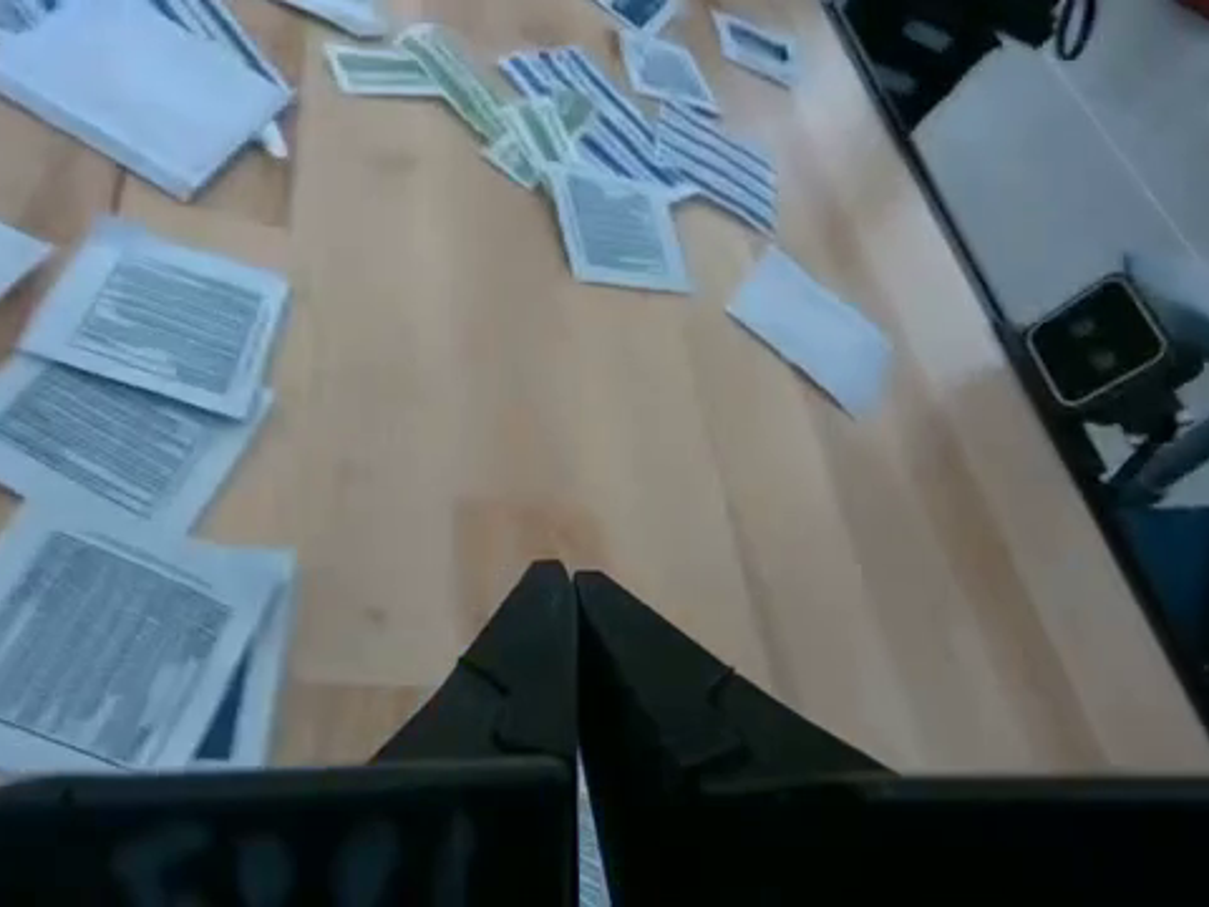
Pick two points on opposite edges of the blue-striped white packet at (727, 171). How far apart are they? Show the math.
Real size ≈ 6.0 cm
Edge pixels: (658, 129), (774, 200)
Apparent size = √((774 - 658)² + (200 - 129)²) = 136 px
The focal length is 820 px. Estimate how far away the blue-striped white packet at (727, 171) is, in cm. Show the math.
Distance from the camera = focal length · real size / apparent size = 820 · 6.0 / 136 = 36.2 cm
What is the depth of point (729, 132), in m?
0.368
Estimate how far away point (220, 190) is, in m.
0.225
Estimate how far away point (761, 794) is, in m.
0.049
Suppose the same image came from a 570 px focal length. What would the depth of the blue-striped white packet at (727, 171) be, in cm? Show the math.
Distance from the camera = focal length · real size / apparent size = 570 · 6.0 / 136 = 25.1 cm
